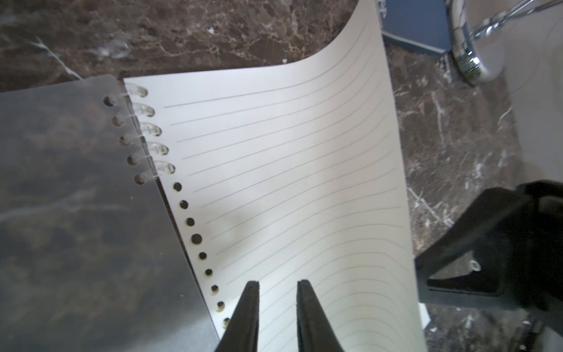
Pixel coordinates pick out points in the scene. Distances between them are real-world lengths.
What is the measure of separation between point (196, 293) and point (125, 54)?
12.8 cm

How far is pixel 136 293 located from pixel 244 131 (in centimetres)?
10.2

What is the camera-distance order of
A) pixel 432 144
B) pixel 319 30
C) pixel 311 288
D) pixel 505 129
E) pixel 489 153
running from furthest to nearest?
1. pixel 505 129
2. pixel 489 153
3. pixel 432 144
4. pixel 319 30
5. pixel 311 288

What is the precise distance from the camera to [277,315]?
0.447 feet

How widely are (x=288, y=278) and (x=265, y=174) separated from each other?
6.9cm

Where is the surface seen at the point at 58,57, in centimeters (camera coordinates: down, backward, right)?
(-5.2, -9.4, -10.5)

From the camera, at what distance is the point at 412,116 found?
23.6cm

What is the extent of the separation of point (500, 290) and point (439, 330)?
15.3 cm

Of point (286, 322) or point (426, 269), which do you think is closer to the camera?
point (426, 269)

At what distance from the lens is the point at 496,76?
0.319 m

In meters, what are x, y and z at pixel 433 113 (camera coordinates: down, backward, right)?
(-0.073, -0.259, 0.189)

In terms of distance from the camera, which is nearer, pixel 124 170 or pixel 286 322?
pixel 124 170

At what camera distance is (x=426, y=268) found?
11.0 centimetres

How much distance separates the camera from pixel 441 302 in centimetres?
11.6

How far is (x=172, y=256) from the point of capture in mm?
110

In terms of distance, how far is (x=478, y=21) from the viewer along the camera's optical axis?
11.85 inches

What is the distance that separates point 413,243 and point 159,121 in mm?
249

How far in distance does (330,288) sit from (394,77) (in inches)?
8.22

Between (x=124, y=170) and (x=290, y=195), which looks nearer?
(x=124, y=170)

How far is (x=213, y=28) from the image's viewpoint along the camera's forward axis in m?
0.131

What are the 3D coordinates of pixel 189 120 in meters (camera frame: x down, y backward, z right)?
(-0.031, -0.119, -0.054)

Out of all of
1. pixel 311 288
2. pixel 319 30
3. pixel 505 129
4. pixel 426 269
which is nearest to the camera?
pixel 311 288

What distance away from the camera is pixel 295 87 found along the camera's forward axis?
0.157m
